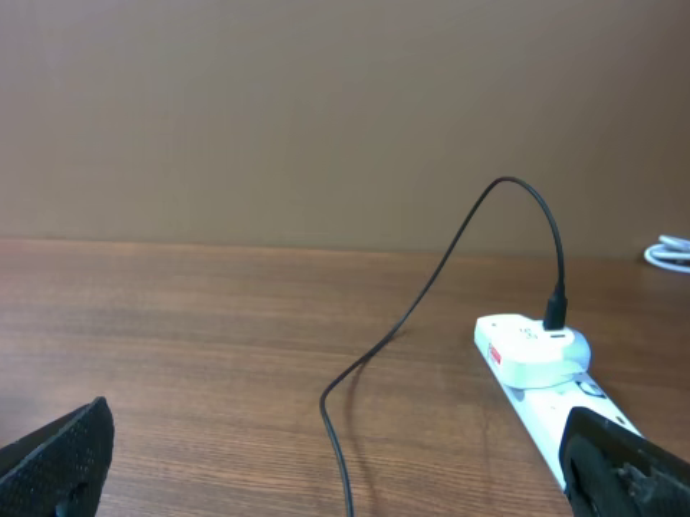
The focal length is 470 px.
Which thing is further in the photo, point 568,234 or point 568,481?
point 568,234

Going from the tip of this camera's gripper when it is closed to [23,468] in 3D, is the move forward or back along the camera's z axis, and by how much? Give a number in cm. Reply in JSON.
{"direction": "back", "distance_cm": 2.7}

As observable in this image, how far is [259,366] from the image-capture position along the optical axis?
412 mm

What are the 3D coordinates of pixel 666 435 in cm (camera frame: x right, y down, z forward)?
(22.9, 12.7, 33.3)

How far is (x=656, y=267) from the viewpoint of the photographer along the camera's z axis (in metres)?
0.576

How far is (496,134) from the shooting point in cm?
56.2

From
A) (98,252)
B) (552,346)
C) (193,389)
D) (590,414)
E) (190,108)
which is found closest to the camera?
(590,414)

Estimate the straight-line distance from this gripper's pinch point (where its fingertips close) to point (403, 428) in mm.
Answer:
267

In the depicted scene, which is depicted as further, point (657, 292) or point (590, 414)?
point (657, 292)

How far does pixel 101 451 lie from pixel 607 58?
0.601 meters

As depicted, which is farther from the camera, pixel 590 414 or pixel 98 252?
pixel 98 252

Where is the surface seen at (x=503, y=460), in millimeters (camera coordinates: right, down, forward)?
(107, 136, 315)

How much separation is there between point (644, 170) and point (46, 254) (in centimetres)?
78.9

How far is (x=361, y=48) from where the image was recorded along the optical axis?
1.762 feet

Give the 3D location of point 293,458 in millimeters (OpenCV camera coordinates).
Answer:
(-35, 137, 318)

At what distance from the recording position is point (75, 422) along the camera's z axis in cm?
8.1

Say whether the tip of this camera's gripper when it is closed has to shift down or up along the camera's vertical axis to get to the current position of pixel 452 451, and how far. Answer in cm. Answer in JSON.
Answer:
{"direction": "down", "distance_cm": 9.9}

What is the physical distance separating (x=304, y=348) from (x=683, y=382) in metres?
0.321

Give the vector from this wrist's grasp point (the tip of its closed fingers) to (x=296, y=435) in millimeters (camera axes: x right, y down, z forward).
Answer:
(-33, 94, 242)

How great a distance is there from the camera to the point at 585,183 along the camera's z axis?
0.576m

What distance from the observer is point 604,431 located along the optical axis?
82 mm

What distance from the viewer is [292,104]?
57.4 centimetres

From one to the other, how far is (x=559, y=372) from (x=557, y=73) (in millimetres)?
358

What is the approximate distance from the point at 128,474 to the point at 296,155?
0.412 meters

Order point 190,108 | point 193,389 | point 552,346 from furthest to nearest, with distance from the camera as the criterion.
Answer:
point 190,108
point 193,389
point 552,346

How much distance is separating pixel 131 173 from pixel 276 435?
1.512 feet

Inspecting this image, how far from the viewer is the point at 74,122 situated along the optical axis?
616 millimetres
